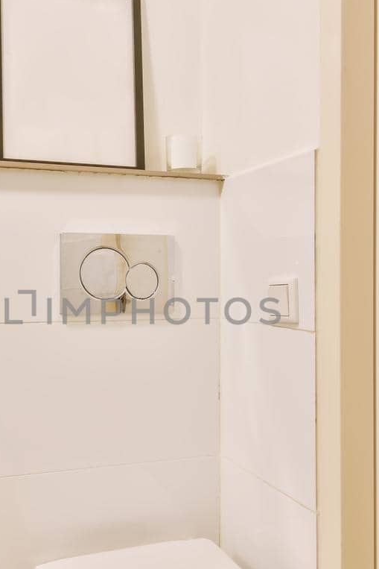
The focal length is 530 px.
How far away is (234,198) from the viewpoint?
3.93 ft

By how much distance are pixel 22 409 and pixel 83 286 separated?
0.28 m

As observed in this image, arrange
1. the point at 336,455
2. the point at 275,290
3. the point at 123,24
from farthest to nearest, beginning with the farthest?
the point at 123,24
the point at 275,290
the point at 336,455

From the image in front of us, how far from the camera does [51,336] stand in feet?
3.53

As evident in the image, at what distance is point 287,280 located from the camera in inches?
39.6

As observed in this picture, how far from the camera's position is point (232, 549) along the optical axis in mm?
1180

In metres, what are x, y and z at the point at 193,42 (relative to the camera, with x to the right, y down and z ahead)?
(0.00, -0.58, 1.33)

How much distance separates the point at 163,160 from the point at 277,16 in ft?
1.23

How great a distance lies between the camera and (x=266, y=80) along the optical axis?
1.09 meters

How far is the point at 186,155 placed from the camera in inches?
47.8

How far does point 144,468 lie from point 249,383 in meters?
0.30

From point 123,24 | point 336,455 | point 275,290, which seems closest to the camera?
point 336,455

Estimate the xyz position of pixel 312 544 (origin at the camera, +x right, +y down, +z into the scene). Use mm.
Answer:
(203, 444, 926)

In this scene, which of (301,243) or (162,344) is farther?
(162,344)

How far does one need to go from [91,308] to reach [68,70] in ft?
1.74

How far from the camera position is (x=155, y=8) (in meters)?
1.28

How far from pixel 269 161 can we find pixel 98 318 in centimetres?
47

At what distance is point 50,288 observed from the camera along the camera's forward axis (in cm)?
108

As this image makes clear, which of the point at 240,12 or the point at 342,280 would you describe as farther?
the point at 240,12

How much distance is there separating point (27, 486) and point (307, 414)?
1.87ft

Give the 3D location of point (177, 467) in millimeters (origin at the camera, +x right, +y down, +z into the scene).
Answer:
(-32, 415, 1188)

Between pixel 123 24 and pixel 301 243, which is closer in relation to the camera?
pixel 301 243

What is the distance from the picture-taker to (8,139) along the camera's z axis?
3.59ft
